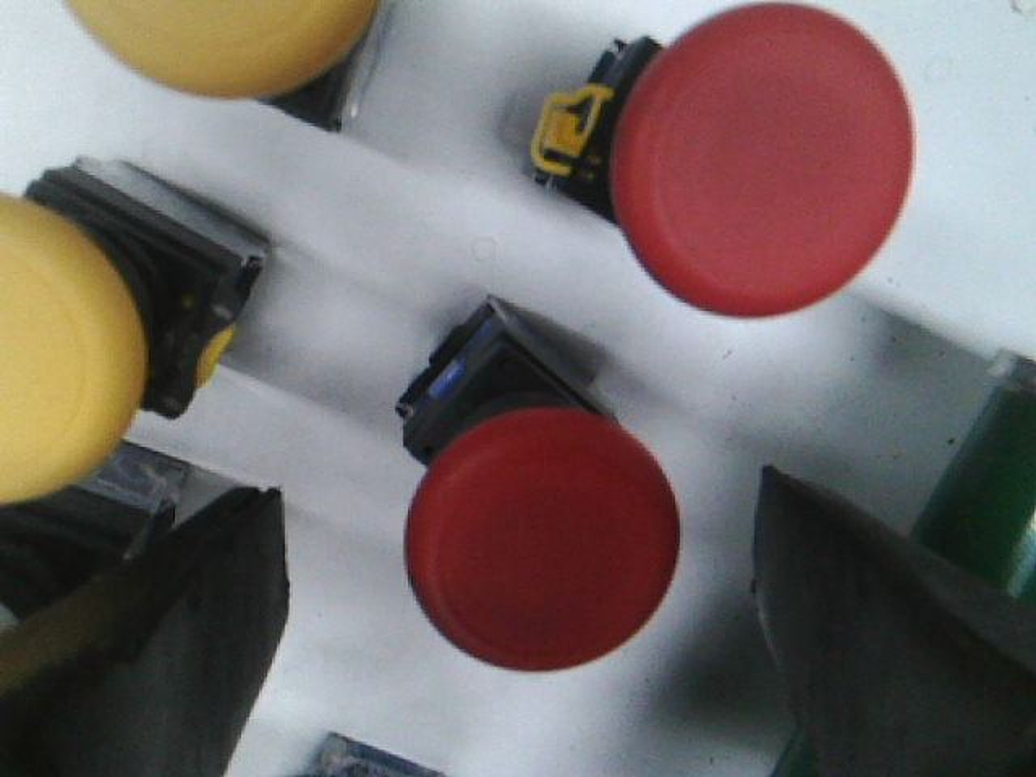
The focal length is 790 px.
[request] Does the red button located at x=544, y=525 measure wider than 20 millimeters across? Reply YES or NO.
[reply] YES
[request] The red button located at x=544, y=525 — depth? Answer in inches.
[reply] Somewhere near 4.2 inches.
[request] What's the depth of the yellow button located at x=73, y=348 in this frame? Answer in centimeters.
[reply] 9.5 centimeters or so.
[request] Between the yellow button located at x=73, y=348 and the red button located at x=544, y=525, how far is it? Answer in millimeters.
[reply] Straight line: 62 millimeters.
